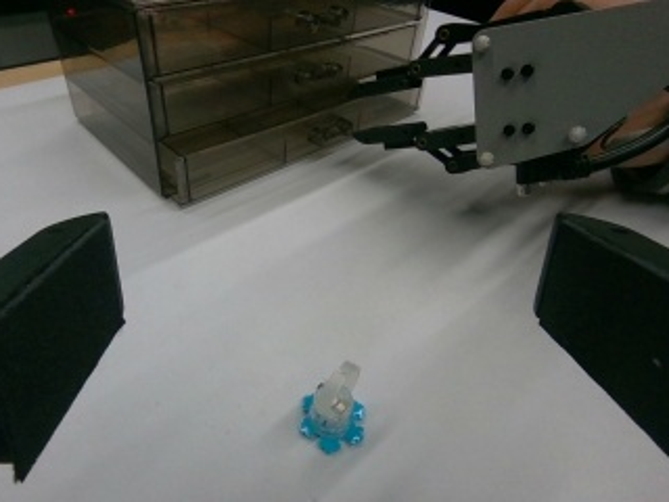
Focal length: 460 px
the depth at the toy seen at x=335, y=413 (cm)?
15.8cm
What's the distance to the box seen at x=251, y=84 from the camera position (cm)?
26.8cm
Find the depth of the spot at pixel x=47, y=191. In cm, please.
25.9cm
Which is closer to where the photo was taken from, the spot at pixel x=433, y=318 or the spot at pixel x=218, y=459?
the spot at pixel x=218, y=459
